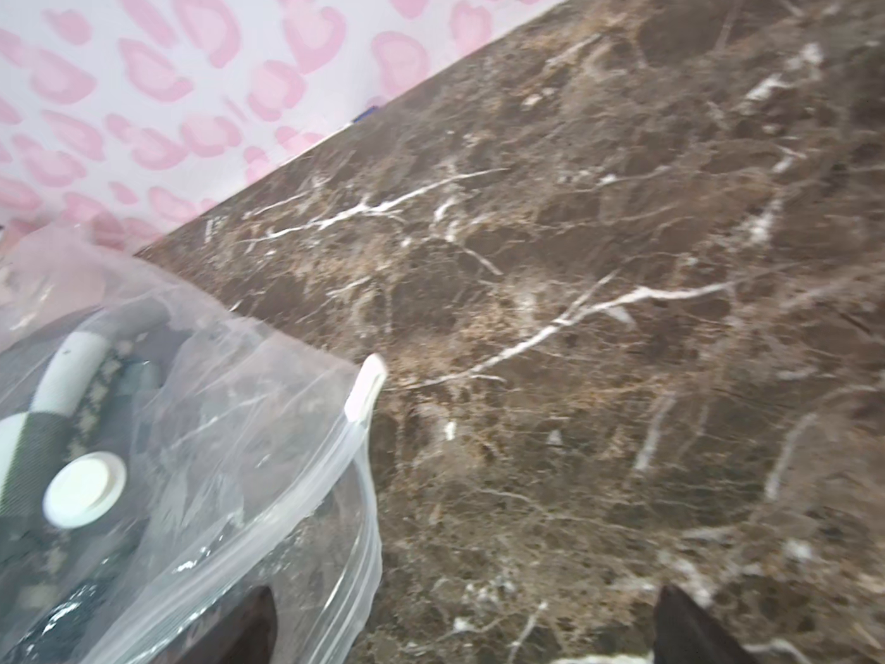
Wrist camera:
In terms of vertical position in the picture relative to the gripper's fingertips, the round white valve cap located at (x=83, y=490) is further up.
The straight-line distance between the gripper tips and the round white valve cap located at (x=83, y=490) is 37.1 cm.
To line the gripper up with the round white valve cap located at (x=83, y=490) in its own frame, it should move 29.1 cm left and 13.4 cm down.
